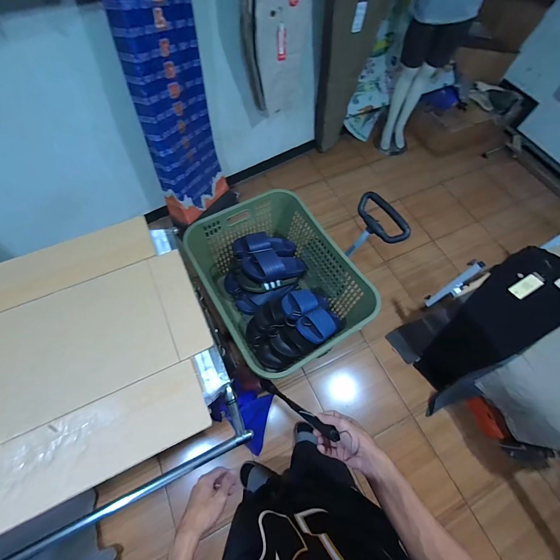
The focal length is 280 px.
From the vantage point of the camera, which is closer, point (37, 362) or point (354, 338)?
point (37, 362)

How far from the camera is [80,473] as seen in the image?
45.2 centimetres

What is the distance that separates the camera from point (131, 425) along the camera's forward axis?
49.6 centimetres

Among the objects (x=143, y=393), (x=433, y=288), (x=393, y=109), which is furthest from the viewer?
(x=393, y=109)

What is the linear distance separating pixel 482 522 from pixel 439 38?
243.3 cm

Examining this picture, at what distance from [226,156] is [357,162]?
1.060 meters

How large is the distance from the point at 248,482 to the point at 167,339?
3.354ft

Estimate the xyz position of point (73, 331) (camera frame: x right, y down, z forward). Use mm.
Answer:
(-424, 106, 570)

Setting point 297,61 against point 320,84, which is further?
point 320,84

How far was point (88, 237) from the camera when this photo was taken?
0.645m

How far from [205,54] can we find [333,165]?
44.11 inches

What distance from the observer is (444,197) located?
6.475 feet

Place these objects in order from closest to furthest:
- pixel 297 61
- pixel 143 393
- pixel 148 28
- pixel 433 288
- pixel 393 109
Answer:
pixel 143 393, pixel 148 28, pixel 297 61, pixel 433 288, pixel 393 109

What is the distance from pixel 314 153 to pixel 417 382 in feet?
5.764

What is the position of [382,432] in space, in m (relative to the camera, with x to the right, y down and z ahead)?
(0.517, 0.771, 1.404)

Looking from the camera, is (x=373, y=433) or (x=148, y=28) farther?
(x=373, y=433)

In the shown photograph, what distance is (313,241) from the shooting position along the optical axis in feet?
3.214

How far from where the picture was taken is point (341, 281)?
0.940 metres

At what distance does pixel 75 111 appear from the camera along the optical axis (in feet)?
4.685

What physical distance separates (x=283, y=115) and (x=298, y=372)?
5.429 feet

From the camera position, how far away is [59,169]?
161.6 cm

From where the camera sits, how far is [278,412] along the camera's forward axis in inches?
58.33

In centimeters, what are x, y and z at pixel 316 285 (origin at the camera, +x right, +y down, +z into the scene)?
(14.3, 2.2, 108.9)
